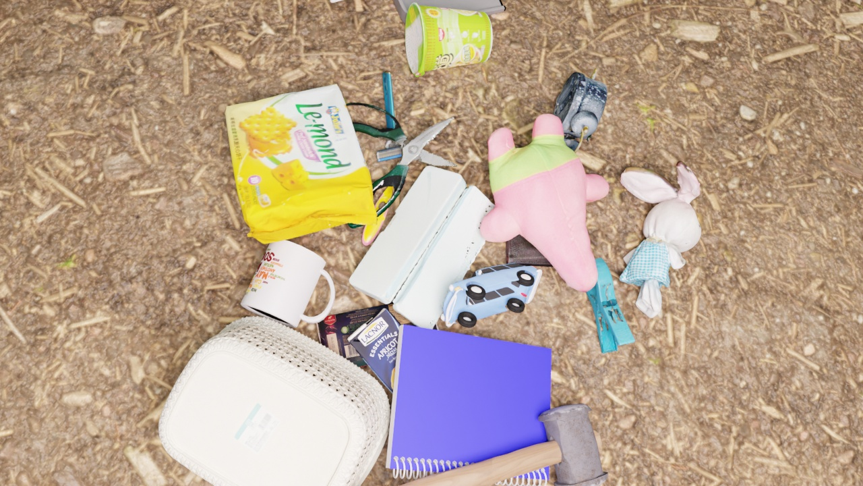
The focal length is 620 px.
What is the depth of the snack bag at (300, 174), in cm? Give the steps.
Opposite edges: (285, 93), (311, 233)
Real size ≈ 18.3 cm
Apparent size = sqrt((311 - 285)^2 + (233 - 93)^2) = 142 px
Distance from the camera = focal length * real size / apparent size = 620 * 18.3 / 142 = 79.9 cm
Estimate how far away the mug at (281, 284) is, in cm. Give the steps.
Opposite edges: (257, 270), (332, 306)
Real size ≈ 10.5 cm
Apparent size = sqrt((332 - 257)^2 + (306 - 270)^2) = 83 px
Distance from the camera = focal length * real size / apparent size = 620 * 10.5 / 83 = 78.4 cm
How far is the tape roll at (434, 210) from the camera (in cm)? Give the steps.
Opposite edges: (447, 174), (404, 238)
Real size ≈ 10.7 cm
Apparent size = sqrt((447 - 404)^2 + (238 - 174)^2) = 77 px
Distance from the camera = focal length * real size / apparent size = 620 * 10.7 / 77 = 86.2 cm
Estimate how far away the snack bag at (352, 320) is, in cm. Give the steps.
Opposite edges: (340, 355), (391, 305)
Real size ≈ 9.2 cm
Apparent size = sqrt((391 - 340)^2 + (355 - 305)^2) = 71 px
Distance from the camera = focal length * real size / apparent size = 620 * 9.2 / 71 = 80.3 cm
